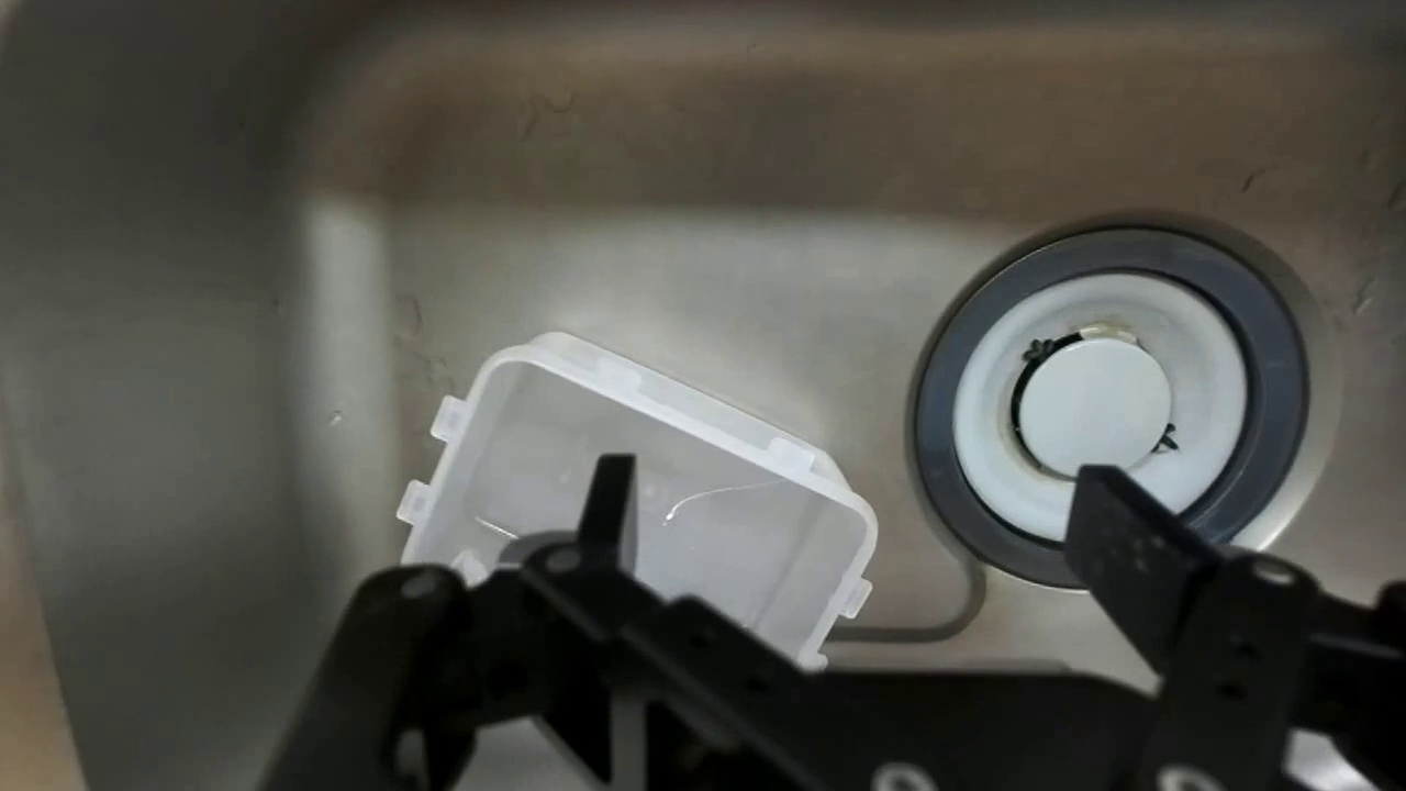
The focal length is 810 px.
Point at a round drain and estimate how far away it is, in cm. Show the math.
Position in the image: (1094, 405)
Endpoints: (917, 460), (1298, 342)
Size in the image = √((1298 - 917)² + (460 - 342)²) = 399 px
True size ≈ 18.7 cm
Distance from the camera = focal length · true size / size in the image = 810 · 18.7 / 399 = 38.0 cm
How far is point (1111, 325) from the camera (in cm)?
40.7
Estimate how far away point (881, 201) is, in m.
0.361
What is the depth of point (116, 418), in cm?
27.2
